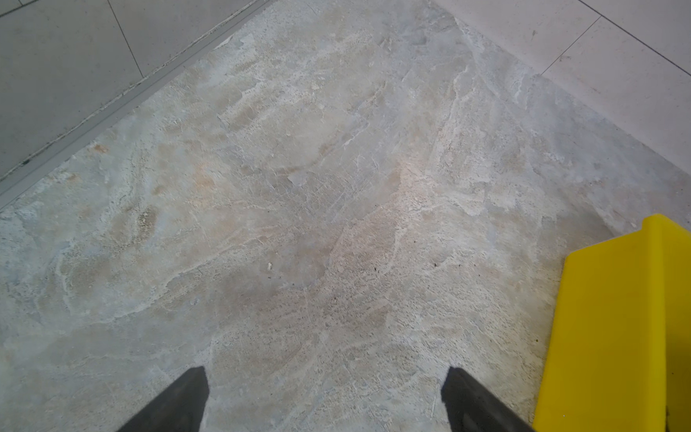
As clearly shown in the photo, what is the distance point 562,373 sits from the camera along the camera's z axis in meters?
0.224

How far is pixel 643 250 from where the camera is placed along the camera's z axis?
22.2cm

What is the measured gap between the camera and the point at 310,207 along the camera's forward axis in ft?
0.786

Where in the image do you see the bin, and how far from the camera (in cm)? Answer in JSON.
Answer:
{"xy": [633, 325], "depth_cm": 19.9}

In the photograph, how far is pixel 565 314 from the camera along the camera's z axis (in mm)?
253

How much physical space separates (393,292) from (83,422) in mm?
214

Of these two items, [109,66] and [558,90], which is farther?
[558,90]

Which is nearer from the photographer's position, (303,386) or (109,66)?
(303,386)

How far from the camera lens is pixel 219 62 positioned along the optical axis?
271 mm

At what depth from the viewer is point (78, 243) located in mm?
183

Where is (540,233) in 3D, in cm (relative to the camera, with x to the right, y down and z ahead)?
(22.6, 1.6, 29.8)

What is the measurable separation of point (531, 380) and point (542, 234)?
5.70 inches

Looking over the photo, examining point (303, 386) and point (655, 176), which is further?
point (655, 176)

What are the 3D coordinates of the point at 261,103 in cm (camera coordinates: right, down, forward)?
(-7.6, -10.8, 26.6)

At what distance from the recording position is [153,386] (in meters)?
0.168

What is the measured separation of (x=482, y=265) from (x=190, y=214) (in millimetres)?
266

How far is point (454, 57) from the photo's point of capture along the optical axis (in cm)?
36.7

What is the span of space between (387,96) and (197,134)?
0.691ft
